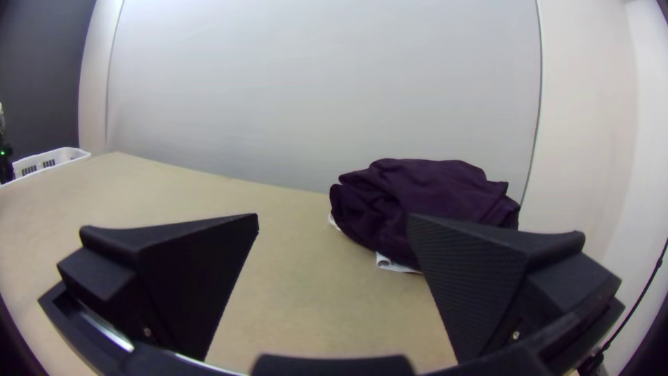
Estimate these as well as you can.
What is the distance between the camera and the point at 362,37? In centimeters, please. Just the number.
59.9

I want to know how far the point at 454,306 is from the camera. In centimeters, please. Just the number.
6.1

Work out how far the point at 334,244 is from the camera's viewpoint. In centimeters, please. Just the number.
36.0

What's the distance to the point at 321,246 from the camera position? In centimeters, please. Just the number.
35.1

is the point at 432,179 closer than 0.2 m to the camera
No

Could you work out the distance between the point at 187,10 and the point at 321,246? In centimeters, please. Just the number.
91.5

